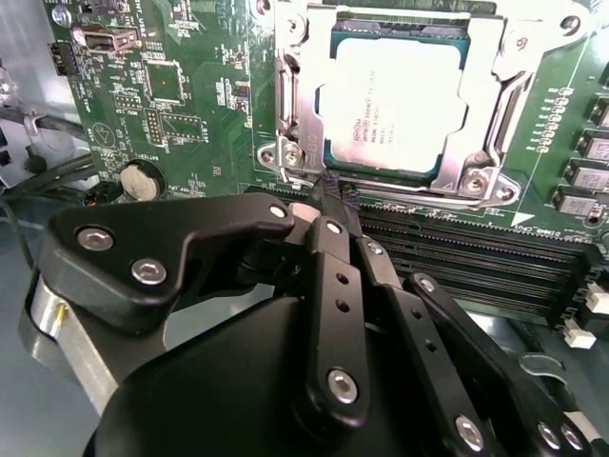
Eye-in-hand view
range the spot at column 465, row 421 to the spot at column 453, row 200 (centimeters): 9
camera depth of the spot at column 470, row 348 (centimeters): 10
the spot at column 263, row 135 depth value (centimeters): 16
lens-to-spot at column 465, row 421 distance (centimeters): 7
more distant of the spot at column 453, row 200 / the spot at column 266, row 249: spot at column 453, row 200
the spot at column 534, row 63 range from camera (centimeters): 11
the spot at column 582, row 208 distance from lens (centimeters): 13
